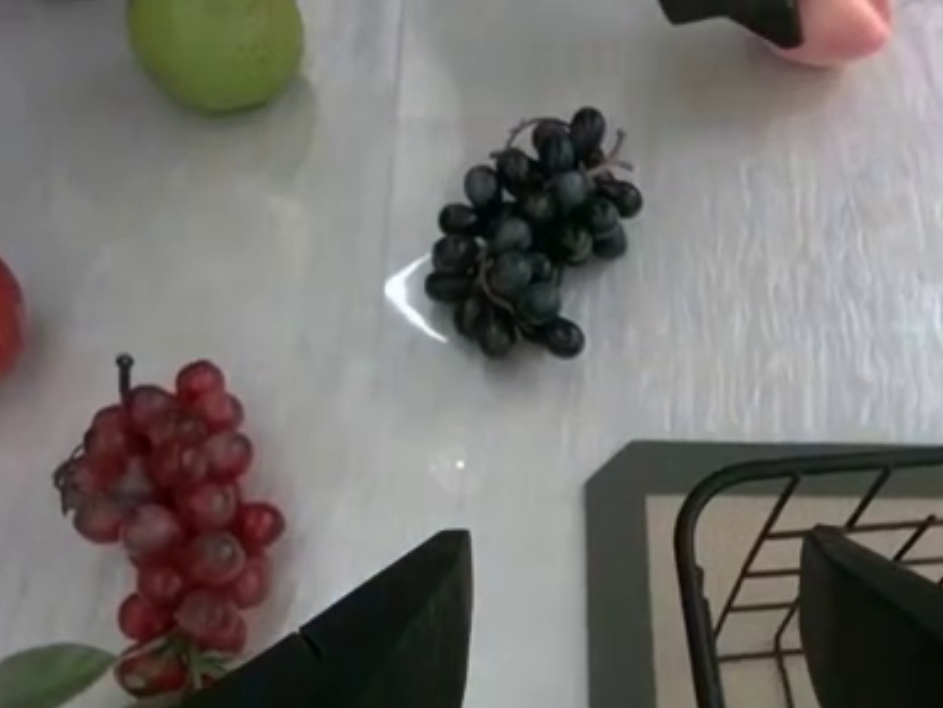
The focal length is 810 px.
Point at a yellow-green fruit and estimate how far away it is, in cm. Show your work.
Position in the image: (218, 45)
Edges: (137, 55), (299, 55)
Size in pixels = 299 - 137 = 162 px
True size ~ 7.5 cm
Depth = focal length * true size / size in pixels = 810 * 7.5 / 162 = 37.5 cm
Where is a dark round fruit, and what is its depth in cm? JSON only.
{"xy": [448, 289], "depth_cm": 35.5}
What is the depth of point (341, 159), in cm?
41.1
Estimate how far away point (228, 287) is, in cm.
37.1
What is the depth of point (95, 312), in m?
0.36
